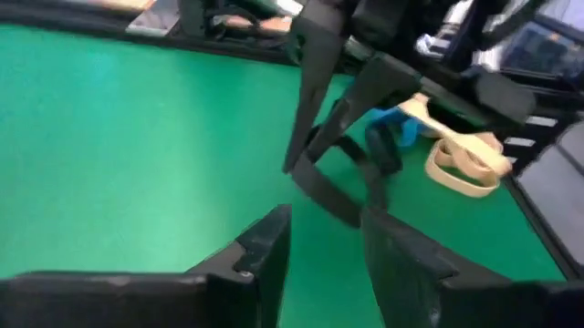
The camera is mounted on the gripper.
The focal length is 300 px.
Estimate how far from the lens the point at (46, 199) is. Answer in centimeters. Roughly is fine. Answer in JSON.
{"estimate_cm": 21}

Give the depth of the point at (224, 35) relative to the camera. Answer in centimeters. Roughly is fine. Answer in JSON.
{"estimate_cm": 41}

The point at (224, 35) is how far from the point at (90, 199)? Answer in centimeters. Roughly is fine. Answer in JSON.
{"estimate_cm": 28}

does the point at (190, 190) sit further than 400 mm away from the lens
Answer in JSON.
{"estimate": false}

